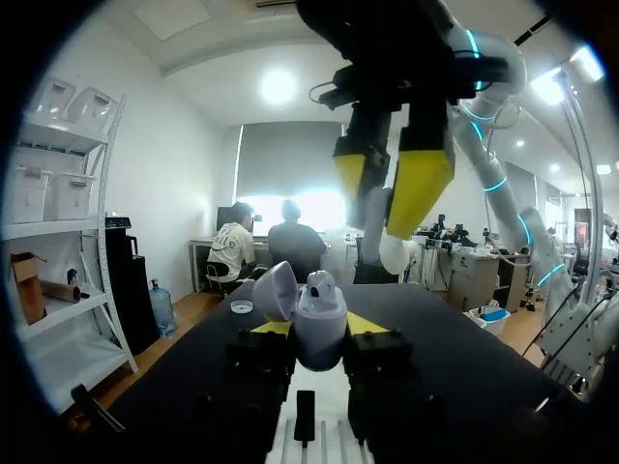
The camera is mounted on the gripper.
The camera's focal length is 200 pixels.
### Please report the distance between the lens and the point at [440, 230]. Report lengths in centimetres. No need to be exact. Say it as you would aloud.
one hundred ninety-six centimetres

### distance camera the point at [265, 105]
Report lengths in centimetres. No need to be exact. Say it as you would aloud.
two hundred twenty-three centimetres

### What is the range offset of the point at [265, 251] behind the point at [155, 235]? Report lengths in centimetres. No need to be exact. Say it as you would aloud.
seventy-one centimetres

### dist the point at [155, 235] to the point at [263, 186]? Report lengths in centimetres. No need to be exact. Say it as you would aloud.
one hundred sixty-seven centimetres

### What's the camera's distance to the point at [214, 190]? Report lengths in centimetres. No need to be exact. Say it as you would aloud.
two hundred seventy centimetres

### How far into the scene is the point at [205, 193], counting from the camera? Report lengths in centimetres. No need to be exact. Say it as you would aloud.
two hundred forty-eight centimetres

